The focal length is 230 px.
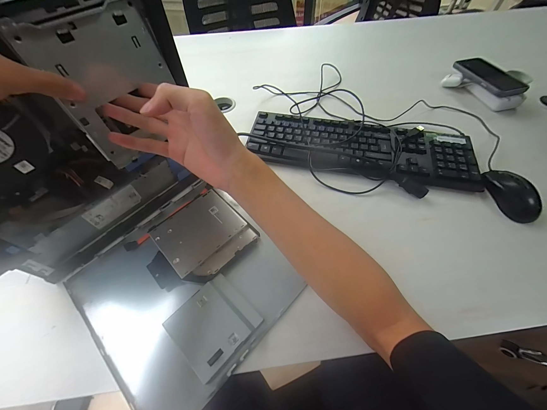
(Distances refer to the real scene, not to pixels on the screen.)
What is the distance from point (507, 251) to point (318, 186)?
1.724ft

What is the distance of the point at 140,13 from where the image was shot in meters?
0.259

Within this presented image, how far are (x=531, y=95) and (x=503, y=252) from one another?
425mm

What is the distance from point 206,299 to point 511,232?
628mm

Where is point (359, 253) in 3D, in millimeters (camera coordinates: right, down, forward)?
(89, 50, 243)

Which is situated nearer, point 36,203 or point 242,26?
point 36,203

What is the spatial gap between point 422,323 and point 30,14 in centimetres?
47.0

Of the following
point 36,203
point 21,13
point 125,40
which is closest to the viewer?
point 21,13

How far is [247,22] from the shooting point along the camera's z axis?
94.5 centimetres

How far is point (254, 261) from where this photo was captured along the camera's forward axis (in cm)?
35.8

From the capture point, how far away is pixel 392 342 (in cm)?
23.6

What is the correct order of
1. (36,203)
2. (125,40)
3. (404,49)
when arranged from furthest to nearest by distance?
(404,49) → (36,203) → (125,40)

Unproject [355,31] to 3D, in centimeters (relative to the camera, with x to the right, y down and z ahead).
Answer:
(30.1, -63.4, 85.4)

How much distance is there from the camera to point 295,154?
460mm

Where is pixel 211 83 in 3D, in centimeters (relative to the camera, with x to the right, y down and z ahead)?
(-16.9, -33.1, 63.5)

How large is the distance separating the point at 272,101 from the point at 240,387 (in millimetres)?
665

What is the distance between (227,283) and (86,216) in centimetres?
23.0

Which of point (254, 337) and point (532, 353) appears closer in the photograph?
point (254, 337)

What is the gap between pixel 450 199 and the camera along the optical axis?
1.376 ft

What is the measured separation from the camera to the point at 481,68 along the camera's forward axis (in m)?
0.624

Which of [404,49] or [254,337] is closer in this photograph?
[254,337]

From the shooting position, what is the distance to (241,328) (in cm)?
30.5

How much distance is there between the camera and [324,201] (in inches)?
17.66
